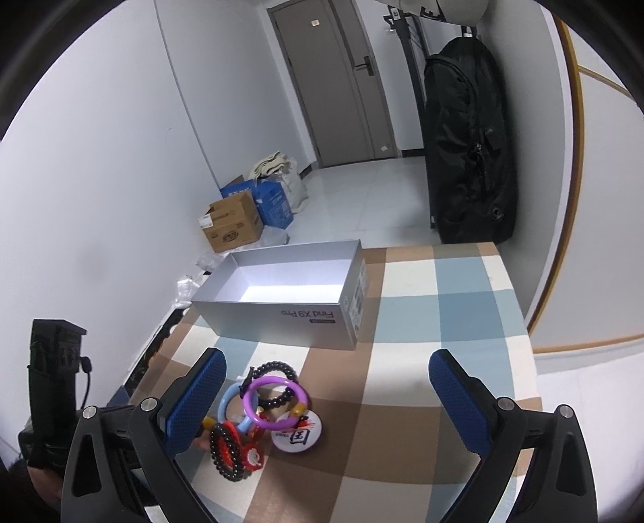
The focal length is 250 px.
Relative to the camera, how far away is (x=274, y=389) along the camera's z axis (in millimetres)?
213

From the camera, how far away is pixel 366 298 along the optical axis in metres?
0.277

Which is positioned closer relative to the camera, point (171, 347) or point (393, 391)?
point (393, 391)

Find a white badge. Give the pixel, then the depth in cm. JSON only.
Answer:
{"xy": [296, 433], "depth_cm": 16.5}

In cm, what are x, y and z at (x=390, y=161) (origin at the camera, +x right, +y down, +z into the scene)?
(57.9, -111.8, 212.2)

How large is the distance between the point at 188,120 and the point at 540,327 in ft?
5.466

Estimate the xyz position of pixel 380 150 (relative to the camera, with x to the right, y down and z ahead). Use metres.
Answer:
(0.512, -1.282, 2.204)

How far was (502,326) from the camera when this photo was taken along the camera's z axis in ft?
0.622

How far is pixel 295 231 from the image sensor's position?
4.689ft

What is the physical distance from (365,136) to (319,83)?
71.7 cm

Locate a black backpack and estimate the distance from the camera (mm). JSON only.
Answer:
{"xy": [469, 148], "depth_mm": 321}

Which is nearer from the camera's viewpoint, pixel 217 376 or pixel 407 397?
pixel 217 376

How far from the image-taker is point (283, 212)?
145.5cm

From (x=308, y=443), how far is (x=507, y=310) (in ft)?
0.718

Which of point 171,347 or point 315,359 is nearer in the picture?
point 315,359

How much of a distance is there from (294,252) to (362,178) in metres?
1.808

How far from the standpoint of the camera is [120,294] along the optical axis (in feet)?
2.459

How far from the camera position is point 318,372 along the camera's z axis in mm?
218

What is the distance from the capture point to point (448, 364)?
9.0cm
